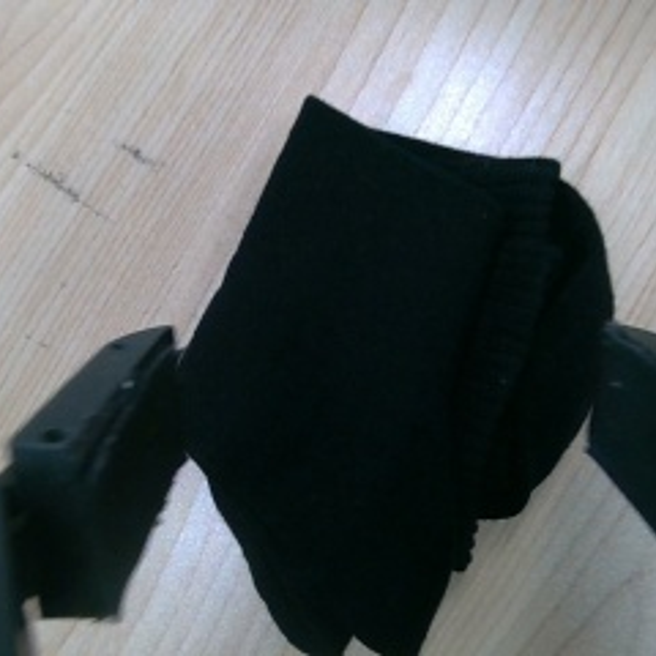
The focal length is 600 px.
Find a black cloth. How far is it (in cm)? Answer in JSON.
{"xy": [389, 375], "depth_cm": 14.4}
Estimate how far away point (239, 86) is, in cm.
17.5
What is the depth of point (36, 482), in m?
0.065
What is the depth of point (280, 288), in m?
0.161
